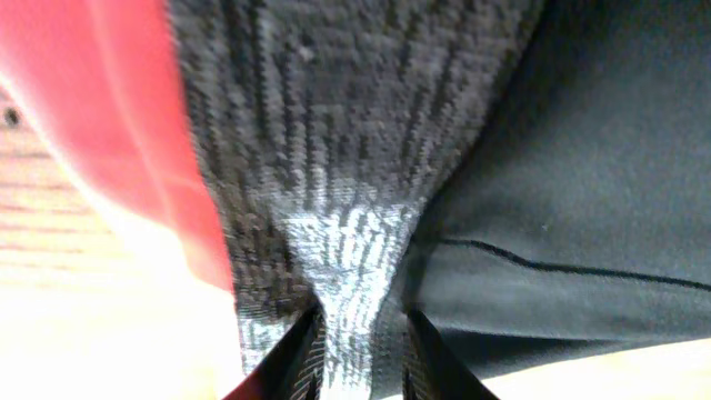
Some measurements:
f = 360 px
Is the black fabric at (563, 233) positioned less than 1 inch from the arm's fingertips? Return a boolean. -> false
